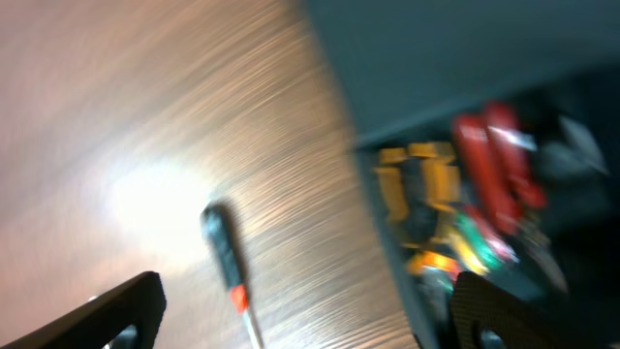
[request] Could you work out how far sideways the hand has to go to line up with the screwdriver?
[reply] The lateral shift required before the jaws line up with the screwdriver is 8.1 centimeters to the left.
